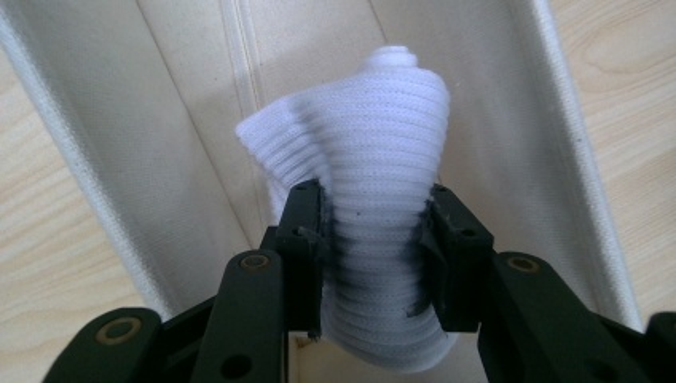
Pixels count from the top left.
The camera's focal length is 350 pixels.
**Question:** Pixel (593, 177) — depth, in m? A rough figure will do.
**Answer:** 0.08 meters

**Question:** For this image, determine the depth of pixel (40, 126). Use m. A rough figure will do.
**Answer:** 0.16 meters

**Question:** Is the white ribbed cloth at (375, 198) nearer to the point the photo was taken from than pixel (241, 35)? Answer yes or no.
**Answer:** yes

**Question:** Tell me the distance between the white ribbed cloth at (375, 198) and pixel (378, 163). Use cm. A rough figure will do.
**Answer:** 1 centimeter

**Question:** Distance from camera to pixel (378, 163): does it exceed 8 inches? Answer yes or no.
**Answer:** no

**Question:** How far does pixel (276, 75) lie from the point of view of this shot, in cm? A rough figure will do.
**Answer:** 16 centimeters

